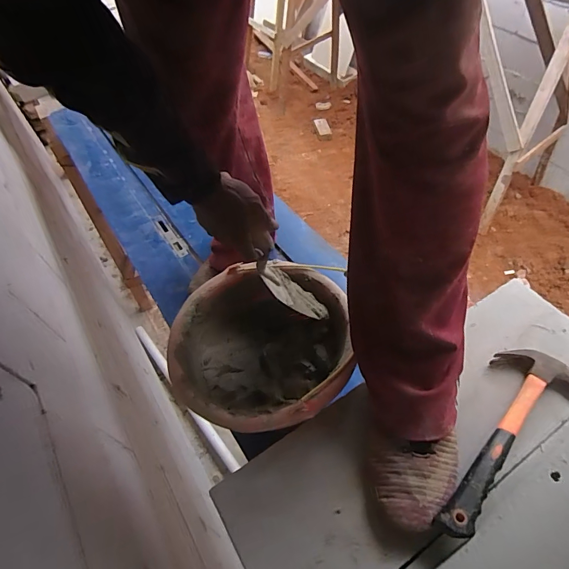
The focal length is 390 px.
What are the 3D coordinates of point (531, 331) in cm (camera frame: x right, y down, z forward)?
(39.2, 7.5, 62.6)

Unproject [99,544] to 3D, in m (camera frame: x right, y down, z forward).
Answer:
(-0.252, 0.355, 0.538)

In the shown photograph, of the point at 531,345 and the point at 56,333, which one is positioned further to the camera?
the point at 56,333

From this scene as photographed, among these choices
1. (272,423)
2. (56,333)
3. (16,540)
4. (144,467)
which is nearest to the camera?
(16,540)

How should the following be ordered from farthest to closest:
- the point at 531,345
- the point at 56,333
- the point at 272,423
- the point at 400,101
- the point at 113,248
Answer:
the point at 113,248, the point at 56,333, the point at 531,345, the point at 272,423, the point at 400,101

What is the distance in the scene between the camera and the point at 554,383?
552 millimetres

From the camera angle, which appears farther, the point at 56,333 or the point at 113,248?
the point at 113,248

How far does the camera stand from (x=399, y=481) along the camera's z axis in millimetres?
471

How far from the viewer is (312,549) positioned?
0.474 metres

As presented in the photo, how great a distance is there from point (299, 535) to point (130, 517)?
365mm

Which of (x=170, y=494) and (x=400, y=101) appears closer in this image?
(x=400, y=101)

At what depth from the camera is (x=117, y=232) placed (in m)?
1.051

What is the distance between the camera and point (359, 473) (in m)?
0.522

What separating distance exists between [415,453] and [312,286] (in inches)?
11.65

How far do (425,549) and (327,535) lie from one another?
115mm

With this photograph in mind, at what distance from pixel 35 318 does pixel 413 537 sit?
0.772 metres

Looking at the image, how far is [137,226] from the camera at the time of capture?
1.108 m

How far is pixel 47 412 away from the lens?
614 millimetres

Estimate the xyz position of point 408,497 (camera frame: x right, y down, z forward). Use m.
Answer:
(0.145, 0.249, 0.461)

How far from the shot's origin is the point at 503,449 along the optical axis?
1.611 feet

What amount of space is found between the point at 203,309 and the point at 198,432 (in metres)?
1.581

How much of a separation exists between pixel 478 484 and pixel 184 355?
434mm

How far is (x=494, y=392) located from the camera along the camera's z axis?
561 millimetres
